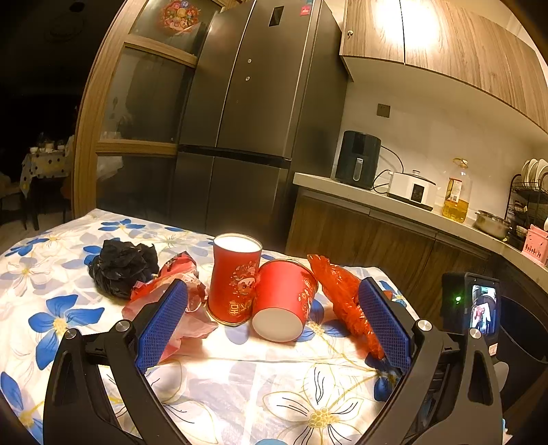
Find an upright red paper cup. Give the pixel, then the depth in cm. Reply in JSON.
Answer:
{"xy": [233, 277], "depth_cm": 20.1}

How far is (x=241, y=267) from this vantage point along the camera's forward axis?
7.97 inches

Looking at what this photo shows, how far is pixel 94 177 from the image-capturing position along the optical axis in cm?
74.9

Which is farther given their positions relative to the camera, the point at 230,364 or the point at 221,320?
the point at 221,320

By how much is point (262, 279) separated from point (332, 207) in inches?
26.01

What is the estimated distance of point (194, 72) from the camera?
956 millimetres

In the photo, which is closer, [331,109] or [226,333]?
[226,333]

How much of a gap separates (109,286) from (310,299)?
0.736 ft

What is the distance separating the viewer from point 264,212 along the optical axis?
33.04 inches

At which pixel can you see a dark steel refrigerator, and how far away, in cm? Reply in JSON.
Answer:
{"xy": [257, 102], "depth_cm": 77.2}

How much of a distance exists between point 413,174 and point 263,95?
0.83 meters

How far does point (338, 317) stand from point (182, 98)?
1.36 m

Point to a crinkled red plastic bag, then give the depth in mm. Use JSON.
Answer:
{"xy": [346, 301], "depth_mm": 223}

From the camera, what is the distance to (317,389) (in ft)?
0.47

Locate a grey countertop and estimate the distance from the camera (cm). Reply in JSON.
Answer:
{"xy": [342, 191], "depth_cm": 78.2}

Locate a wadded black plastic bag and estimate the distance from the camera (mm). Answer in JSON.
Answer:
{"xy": [123, 267], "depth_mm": 174}

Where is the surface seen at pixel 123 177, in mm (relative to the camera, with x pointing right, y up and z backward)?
(-826, 255, -939)

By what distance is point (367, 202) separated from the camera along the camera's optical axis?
0.74 metres

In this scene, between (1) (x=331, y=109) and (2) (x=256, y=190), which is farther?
(1) (x=331, y=109)

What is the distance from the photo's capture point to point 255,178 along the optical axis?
2.738ft

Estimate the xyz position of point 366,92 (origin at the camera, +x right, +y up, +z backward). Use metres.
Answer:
(0.630, 0.879, -1.111)

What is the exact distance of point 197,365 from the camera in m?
0.15
